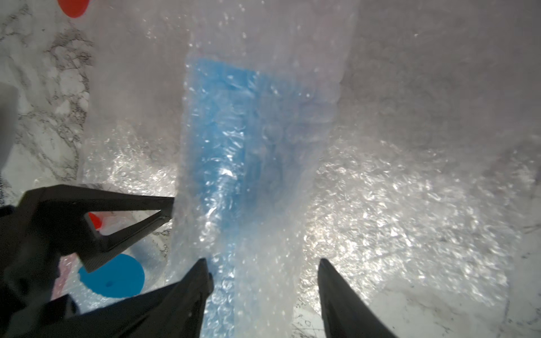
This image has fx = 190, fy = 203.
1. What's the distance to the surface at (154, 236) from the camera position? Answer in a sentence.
In camera coordinates, the surface at (154, 236) has a depth of 25.4 centimetres.
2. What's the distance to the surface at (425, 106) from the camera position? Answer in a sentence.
In camera coordinates, the surface at (425, 106) has a depth of 13.4 centimetres.
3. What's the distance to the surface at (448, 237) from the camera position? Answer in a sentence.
In camera coordinates, the surface at (448, 237) has a depth of 13.9 centimetres.
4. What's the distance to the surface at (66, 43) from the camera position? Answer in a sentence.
In camera coordinates, the surface at (66, 43) has a depth of 26.9 centimetres.
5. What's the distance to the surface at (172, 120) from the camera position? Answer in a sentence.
In camera coordinates, the surface at (172, 120) has a depth of 21.8 centimetres.
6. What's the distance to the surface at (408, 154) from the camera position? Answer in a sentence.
In camera coordinates, the surface at (408, 154) has a depth of 14.1 centimetres.
